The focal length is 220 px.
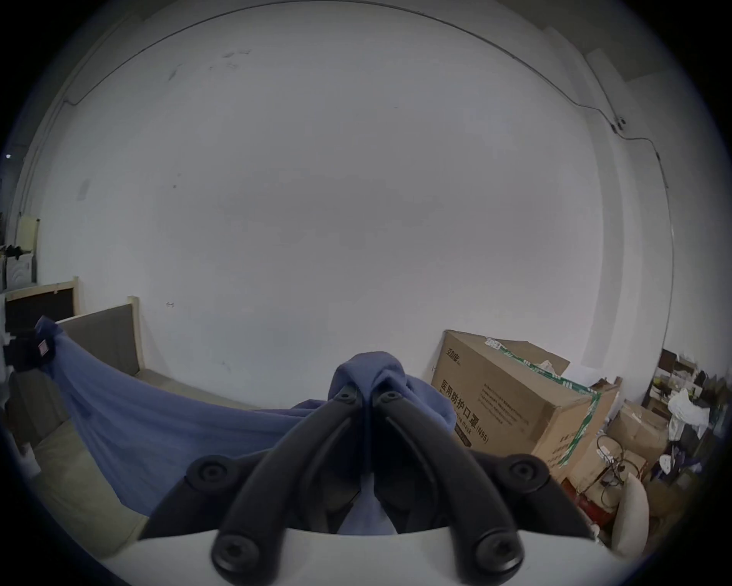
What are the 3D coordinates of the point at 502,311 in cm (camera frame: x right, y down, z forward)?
(66.5, 8.8, 92.6)

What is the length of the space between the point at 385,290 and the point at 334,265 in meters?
0.222

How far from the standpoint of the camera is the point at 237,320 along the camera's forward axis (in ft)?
2.609

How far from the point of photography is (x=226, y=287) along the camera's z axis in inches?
30.46

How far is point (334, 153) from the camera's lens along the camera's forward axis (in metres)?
0.760

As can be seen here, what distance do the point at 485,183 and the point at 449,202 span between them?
0.768 feet

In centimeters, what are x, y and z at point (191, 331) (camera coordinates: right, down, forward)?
(-78.6, 17.3, 77.1)

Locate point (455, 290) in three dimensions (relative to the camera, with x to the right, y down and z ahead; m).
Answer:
(0.387, -0.009, 0.888)

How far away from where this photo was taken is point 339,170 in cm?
77.2

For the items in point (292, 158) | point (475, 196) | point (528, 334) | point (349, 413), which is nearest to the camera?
point (349, 413)

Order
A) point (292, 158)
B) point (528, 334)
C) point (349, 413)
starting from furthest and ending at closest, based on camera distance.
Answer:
point (528, 334) > point (292, 158) > point (349, 413)

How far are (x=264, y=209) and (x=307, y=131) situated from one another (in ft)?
1.252

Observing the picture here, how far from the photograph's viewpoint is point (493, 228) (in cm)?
87.1

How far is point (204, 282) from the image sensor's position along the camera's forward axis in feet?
2.484

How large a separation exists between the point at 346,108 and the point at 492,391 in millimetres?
1212

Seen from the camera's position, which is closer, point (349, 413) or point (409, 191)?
point (349, 413)

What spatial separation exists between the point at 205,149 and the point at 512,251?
1529mm

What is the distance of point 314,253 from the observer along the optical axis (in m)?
0.805

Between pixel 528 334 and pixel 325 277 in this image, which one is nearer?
pixel 325 277

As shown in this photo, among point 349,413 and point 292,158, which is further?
point 292,158

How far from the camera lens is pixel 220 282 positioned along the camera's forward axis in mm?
768

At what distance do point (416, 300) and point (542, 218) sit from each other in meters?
0.875

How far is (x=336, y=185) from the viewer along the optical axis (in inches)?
30.69
